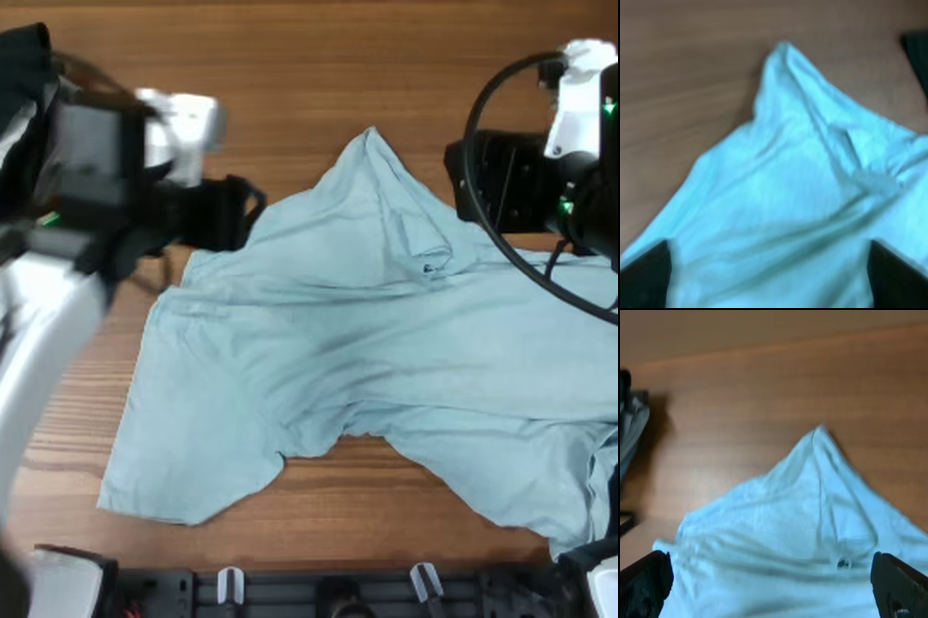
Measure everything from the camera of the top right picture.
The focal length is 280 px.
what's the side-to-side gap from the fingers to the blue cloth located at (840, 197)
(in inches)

From here, 3.3 inches right.

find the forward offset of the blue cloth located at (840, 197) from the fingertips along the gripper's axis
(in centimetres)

20.9 centimetres more.

